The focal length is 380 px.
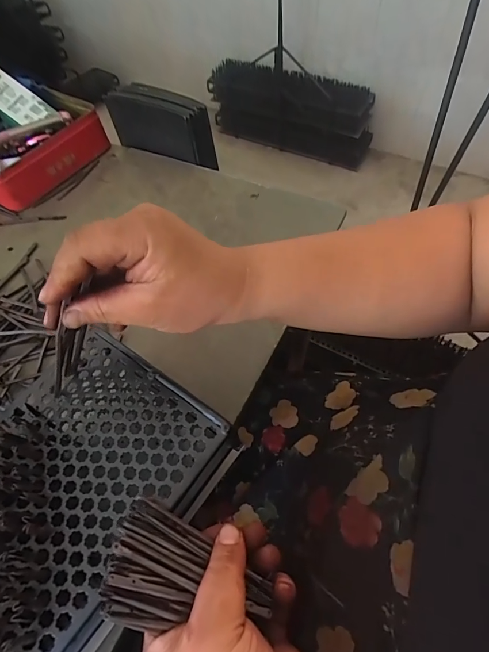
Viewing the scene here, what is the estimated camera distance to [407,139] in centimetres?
136.0

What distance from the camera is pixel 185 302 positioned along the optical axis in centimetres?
23.3

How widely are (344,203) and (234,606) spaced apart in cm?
126.1

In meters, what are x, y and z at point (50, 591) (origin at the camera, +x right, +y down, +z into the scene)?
(-0.113, 0.155, 0.220)

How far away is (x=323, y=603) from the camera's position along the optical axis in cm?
23.5

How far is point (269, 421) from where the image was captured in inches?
17.30

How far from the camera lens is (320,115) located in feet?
3.96

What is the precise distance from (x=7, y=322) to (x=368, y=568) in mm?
416

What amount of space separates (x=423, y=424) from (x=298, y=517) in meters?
0.12

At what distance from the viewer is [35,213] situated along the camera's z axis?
20.88 inches

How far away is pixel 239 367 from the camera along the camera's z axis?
39.0 centimetres

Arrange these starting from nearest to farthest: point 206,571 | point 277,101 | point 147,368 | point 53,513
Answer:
point 206,571, point 53,513, point 147,368, point 277,101

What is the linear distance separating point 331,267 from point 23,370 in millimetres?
327

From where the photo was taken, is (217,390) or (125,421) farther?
(217,390)

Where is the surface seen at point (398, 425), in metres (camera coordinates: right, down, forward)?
(0.123, 0.079, 0.301)

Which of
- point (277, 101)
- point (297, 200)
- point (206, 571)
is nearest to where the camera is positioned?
point (206, 571)

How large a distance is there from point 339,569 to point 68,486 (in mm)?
186

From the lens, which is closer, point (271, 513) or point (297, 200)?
point (271, 513)

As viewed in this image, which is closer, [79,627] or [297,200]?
[79,627]

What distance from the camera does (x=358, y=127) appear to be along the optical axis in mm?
1279

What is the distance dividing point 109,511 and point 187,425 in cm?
7.2

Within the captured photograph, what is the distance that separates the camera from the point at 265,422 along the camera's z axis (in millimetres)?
440

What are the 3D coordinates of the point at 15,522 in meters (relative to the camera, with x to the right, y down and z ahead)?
(-0.144, 0.124, 0.238)
